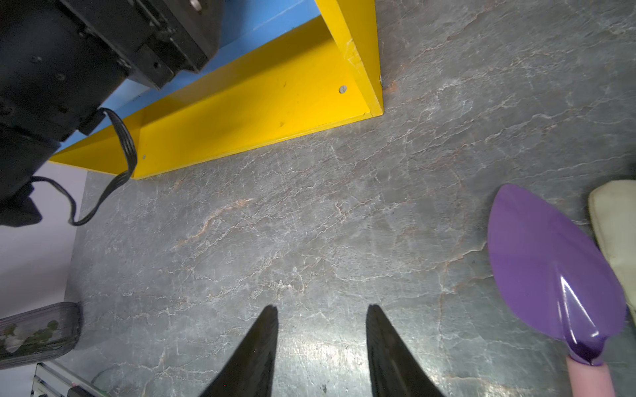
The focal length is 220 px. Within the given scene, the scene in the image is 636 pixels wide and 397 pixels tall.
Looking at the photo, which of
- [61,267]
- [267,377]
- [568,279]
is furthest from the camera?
[61,267]

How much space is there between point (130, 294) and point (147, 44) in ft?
1.51

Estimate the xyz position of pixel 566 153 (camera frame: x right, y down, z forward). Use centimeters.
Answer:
(19.3, -2.8, 17.3)

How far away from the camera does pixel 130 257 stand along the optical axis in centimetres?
42.5

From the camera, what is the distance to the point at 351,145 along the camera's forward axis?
10.09 inches

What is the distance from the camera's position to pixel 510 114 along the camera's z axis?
19.4 cm

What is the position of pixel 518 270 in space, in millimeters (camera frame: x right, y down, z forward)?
(141, 52, 158)

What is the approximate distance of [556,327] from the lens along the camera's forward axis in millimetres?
143

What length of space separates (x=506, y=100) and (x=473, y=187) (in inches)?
3.03

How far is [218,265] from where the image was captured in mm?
318

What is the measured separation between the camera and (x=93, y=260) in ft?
1.62

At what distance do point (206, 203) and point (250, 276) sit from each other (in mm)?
138

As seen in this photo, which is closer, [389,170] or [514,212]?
[514,212]

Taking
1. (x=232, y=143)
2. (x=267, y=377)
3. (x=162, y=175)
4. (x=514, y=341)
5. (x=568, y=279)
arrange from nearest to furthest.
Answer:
(x=267, y=377) → (x=568, y=279) → (x=514, y=341) → (x=232, y=143) → (x=162, y=175)

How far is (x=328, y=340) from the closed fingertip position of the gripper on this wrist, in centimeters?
16.6

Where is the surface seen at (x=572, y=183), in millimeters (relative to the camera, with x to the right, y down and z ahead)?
(193, -6, 169)

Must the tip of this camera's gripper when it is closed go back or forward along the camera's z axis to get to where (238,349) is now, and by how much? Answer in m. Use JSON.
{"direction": "back", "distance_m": 0.024}

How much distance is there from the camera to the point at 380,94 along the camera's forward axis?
23.8cm

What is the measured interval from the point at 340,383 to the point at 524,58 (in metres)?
0.33

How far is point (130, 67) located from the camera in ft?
0.40

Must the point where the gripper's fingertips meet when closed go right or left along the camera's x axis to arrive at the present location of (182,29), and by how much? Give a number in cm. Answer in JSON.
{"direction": "left", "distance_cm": 6.8}

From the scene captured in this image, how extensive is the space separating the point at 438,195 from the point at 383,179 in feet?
0.18

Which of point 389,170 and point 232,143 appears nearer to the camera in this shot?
point 389,170

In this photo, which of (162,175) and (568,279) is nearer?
(568,279)

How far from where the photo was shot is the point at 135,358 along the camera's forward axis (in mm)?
371

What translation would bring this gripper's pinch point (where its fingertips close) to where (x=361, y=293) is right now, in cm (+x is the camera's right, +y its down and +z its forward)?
(4.2, 4.4, 13.0)

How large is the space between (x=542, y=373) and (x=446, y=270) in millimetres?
84
